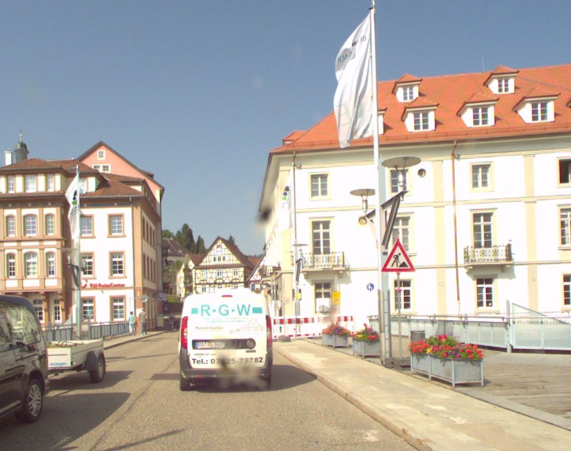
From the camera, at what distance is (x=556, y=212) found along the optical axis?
91.5ft

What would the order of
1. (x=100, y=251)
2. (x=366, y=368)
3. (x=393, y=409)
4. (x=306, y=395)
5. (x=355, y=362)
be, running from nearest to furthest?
(x=393, y=409) < (x=306, y=395) < (x=366, y=368) < (x=355, y=362) < (x=100, y=251)

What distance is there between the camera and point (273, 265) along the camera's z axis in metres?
34.6

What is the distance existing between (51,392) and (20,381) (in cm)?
121

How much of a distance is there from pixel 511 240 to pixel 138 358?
21757 millimetres

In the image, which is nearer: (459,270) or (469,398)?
(469,398)

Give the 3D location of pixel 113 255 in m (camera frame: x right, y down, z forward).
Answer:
(-13.79, 2.35, 36.36)

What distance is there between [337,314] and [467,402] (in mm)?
20717

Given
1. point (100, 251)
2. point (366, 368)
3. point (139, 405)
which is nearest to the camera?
point (139, 405)

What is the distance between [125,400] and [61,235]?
3143 cm

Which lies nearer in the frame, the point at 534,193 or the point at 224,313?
the point at 224,313

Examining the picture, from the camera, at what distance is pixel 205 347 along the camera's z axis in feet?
27.1

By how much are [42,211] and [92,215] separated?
3.73m

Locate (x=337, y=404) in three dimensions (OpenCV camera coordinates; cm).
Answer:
(81, 278, 720)

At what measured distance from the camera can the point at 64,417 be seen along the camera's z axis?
6.20 metres

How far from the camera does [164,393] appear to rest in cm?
808

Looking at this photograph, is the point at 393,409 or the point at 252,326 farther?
the point at 252,326

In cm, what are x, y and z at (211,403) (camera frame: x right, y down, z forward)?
(-125, 292, 743)

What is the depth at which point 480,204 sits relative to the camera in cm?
2811

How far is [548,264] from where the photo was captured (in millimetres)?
27448

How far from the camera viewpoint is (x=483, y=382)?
8.40 metres

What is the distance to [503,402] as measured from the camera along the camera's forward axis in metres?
6.72

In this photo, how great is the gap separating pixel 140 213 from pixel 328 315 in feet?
59.0
